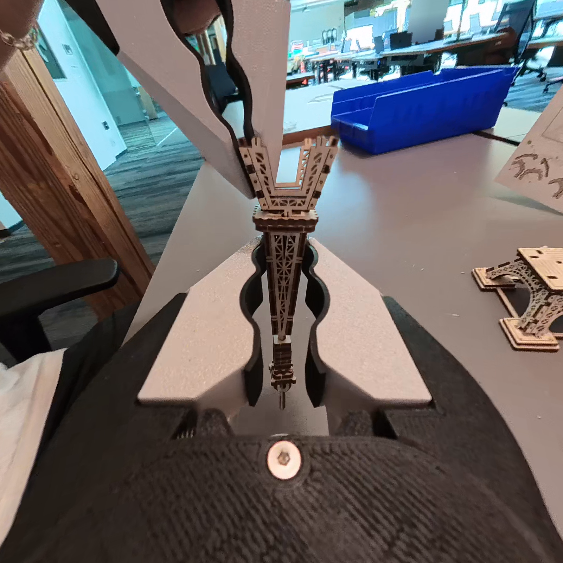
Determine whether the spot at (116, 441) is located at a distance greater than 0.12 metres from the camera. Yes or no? no
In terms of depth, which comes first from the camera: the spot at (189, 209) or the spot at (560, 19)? the spot at (189, 209)
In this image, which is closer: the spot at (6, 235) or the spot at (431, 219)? the spot at (431, 219)
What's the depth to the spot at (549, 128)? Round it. about 0.29 metres
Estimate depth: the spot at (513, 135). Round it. about 0.50 metres
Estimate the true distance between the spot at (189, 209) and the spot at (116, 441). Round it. about 0.47 metres
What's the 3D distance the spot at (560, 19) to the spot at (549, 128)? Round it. about 5.60 metres
